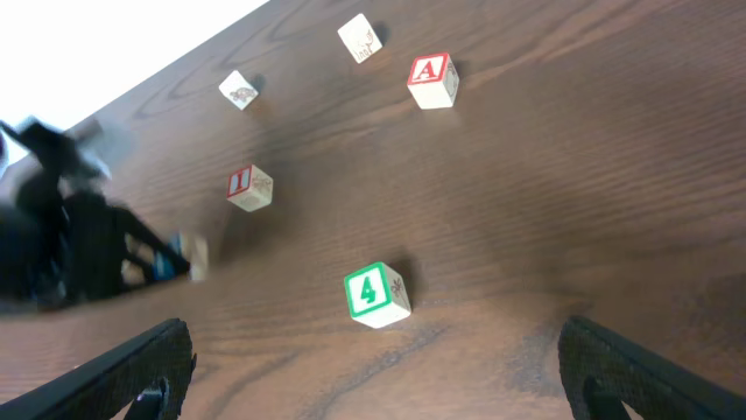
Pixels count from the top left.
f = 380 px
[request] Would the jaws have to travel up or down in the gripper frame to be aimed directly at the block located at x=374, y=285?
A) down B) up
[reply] A
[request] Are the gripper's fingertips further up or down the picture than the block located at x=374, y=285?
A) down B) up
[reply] A
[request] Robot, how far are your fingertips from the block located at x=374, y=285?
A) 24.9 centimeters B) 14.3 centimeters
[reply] B
